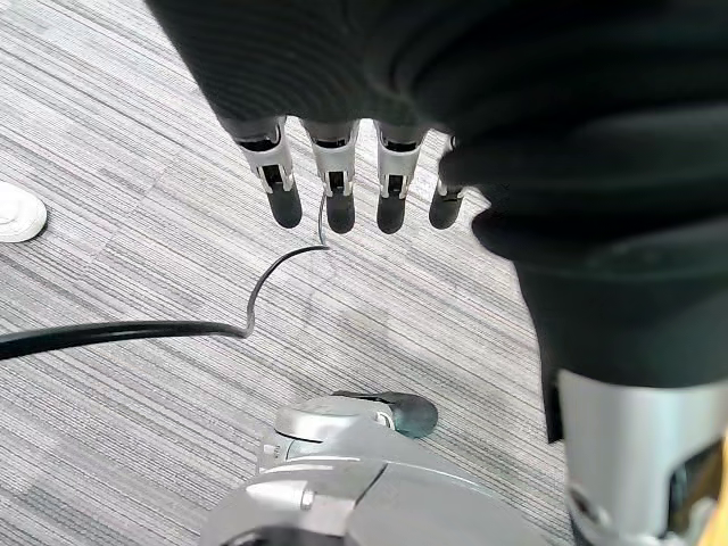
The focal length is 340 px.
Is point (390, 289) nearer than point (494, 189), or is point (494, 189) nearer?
point (494, 189)

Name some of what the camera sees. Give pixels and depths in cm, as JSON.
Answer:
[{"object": "carpet", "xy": [115, 251], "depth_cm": 55.8}]

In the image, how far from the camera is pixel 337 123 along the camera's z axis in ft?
0.301

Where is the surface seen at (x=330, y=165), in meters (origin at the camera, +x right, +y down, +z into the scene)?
(-0.021, -0.058, 0.169)

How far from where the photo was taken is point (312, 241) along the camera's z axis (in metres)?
0.613

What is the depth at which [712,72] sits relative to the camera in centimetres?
3.7

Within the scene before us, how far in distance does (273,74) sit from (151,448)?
0.601 metres

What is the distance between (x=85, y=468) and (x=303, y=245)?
17.82 inches

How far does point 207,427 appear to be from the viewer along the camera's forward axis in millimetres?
520

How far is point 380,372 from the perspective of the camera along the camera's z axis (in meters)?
0.576

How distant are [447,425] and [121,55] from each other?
898mm

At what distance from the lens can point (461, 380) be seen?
59.2 centimetres

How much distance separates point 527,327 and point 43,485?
2.585ft

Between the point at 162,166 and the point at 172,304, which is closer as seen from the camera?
the point at 172,304

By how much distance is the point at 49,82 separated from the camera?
60.7cm

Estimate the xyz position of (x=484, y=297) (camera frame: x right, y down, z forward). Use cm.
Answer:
(20.5, 2.7, 63.5)

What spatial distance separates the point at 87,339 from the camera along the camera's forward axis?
0.448 ft

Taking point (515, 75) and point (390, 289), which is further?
point (390, 289)
